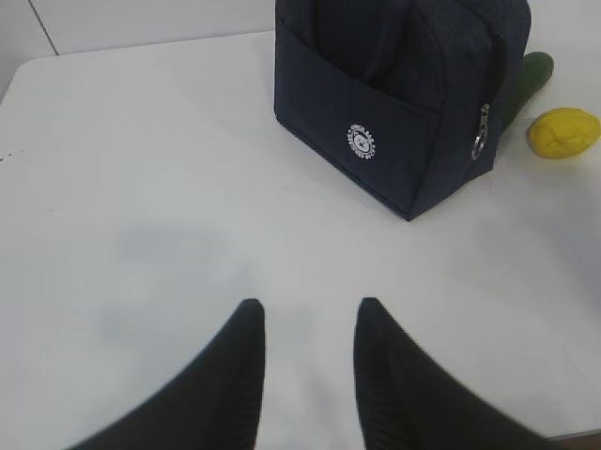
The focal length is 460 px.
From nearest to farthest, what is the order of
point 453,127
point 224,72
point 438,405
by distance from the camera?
1. point 438,405
2. point 453,127
3. point 224,72

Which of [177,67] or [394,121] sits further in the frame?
[177,67]

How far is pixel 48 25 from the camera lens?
2.043ft

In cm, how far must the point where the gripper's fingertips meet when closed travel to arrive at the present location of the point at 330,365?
25.4

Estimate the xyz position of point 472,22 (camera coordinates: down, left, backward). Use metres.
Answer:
(-0.133, -0.123, -0.332)

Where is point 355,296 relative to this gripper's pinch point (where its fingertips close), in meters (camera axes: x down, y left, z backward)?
(0.042, -0.045, -0.274)

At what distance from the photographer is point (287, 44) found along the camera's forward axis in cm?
44.6

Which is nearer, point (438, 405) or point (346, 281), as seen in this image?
point (438, 405)

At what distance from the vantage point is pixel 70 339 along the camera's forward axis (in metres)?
0.383

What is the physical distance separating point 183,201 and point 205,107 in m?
0.151

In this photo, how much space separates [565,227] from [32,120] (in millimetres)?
601

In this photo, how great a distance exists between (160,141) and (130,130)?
0.044 metres

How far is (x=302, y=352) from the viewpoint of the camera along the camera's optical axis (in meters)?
0.365

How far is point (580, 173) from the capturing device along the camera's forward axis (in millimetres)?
468

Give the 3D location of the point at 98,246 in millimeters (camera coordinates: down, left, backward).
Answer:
(34, 193, -443)

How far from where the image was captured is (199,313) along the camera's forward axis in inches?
15.43

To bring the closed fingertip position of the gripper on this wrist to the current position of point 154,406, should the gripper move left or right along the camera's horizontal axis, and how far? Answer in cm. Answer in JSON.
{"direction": "left", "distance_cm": 2.5}

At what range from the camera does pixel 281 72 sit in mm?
484

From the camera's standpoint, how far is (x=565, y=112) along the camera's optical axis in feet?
1.531

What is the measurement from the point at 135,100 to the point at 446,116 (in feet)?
1.314

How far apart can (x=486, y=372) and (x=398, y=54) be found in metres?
0.248

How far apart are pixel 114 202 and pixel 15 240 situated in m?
0.096

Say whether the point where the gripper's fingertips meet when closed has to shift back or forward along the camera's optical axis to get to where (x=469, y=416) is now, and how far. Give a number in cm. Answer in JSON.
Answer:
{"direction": "back", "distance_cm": 5.2}

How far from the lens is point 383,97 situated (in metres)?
0.369

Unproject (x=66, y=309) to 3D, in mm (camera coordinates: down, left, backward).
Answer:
(86, 202, -401)

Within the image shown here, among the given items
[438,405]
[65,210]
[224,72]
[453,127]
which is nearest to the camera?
[438,405]

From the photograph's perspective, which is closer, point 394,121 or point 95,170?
point 394,121
